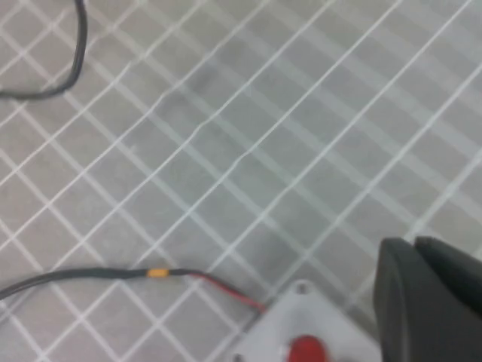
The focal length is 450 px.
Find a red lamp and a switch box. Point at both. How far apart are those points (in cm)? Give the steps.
Red lamp: pixel (306, 351), depth ≈ 27.0 cm
Switch box: pixel (301, 332), depth ≈ 28.8 cm
Gap in the image plane ≈ 0.5 cm
Depth gap = 28.8 - 27.0 = 1.8 cm
Total distance = sqrt(gap in the image plane^2 + depth gap^2) = sqrt(0.5^2 + 1.8^2) = 1.9 cm
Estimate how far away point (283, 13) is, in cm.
44.9
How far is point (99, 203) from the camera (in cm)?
40.0
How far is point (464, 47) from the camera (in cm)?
41.5
